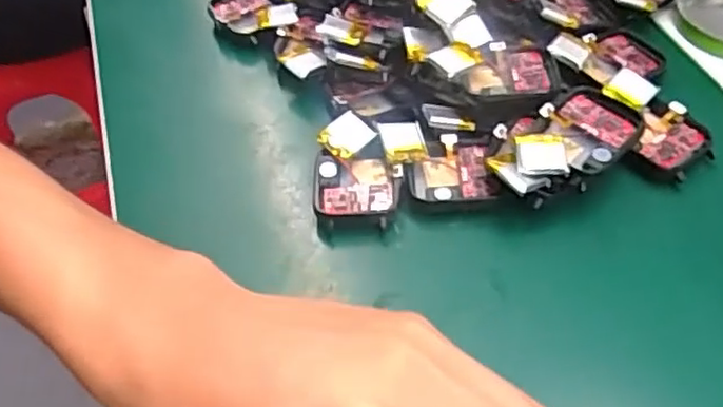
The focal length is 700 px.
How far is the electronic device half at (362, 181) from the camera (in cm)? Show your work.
Endpoints: (313, 184), (401, 184)
Physical size ≈ 3.8 cm
Size in the image = 401 − 313 = 88 px
Distance from the camera = focal length × physical size ÷ size in the image = 700 × 3.8 ÷ 88 = 30.2 cm
